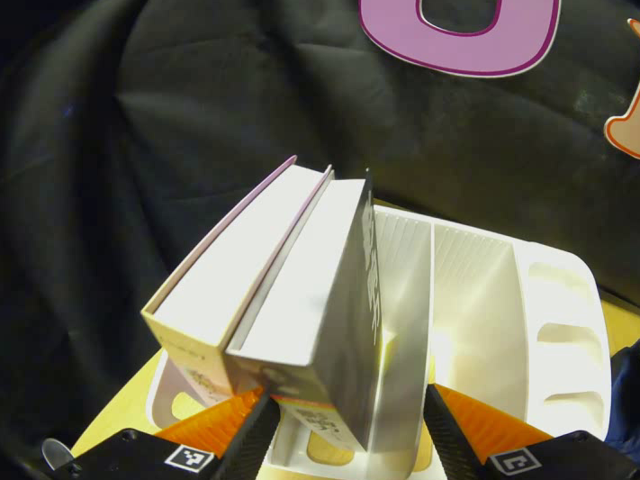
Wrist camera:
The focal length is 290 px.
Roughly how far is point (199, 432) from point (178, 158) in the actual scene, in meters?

0.478m

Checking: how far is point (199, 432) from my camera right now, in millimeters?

79mm

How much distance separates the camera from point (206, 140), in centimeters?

44.1cm

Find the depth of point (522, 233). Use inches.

16.1in

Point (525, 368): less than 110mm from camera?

no

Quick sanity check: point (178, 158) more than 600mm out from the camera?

no

